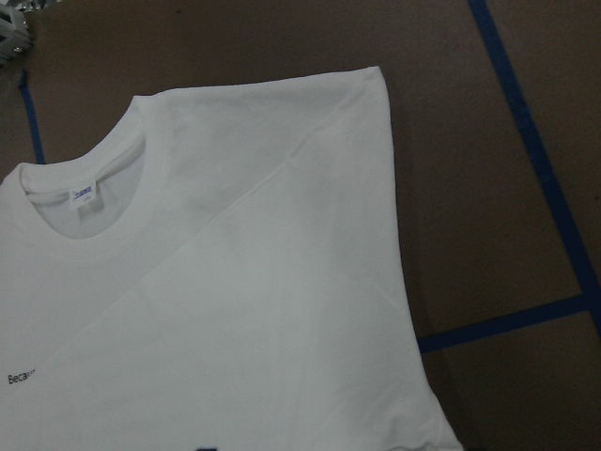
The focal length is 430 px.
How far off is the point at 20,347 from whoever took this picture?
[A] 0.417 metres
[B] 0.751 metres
A
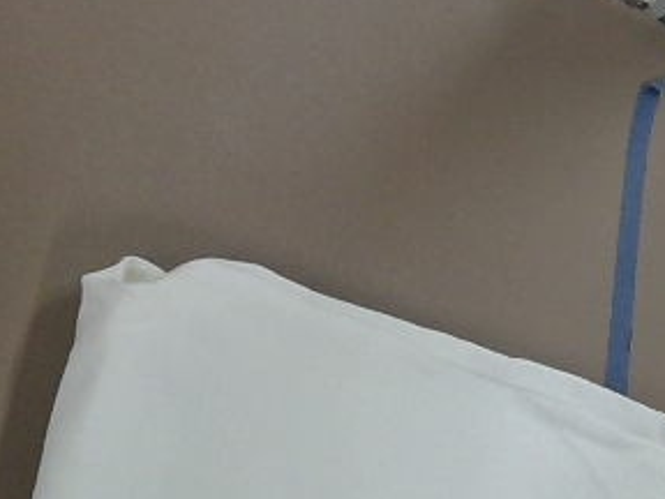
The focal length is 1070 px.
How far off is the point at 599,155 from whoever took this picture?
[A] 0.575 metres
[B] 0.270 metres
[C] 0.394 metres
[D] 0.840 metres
C
